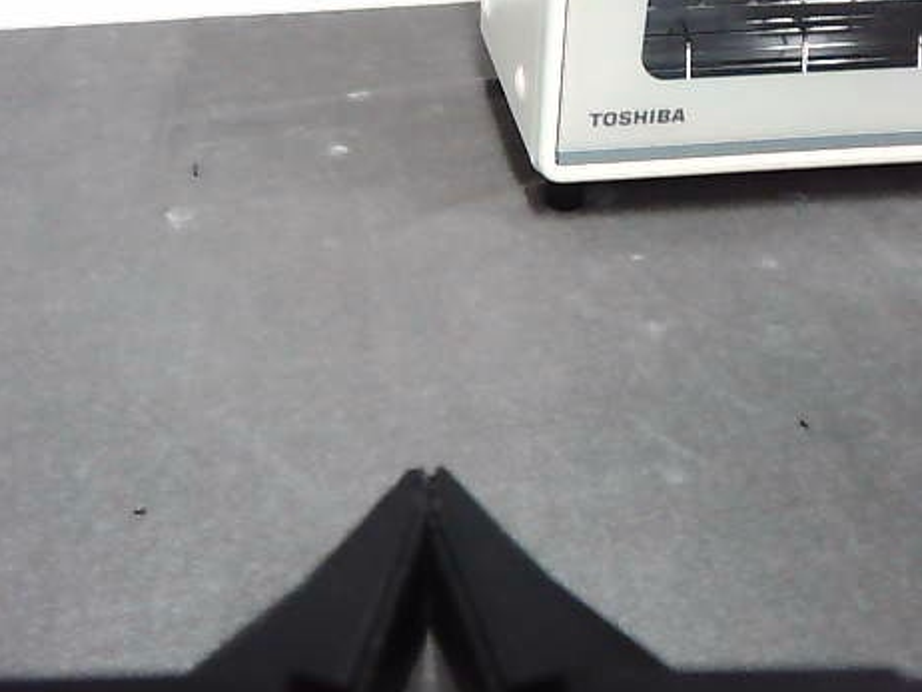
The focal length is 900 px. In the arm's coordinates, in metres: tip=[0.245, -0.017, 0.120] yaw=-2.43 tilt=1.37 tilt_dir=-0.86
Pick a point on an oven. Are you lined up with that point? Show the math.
Oven: pixel (771, 8)
Where the gripper would land, going straight down: below the picture
Error right in the picture ≈ 0.136 m
Error up in the picture ≈ 0.284 m
Picture right, in the arm's axes = (cos(yaw), sin(yaw)) = (cos(-2.43), sin(-2.43)) = (-0.757, -0.653)
Picture up, in the arm's axes = (-sin(yaw), cos(yaw)) = (0.653, -0.757)
Move = error right × picture right + error up × picture up = 0.136 × (-0.757, -0.653) + 0.284 × (0.653, -0.757) = (0.082, -0.304) m
Target = tip + move = (0.245, -0.017) + (0.082, -0.304) = (0.327, -0.321) m
Distance to move = √(0.082² + (-0.304)²) = 0.315 m
Lined up (within 0.02 m)? 0.315 ≥ 0.02, so no
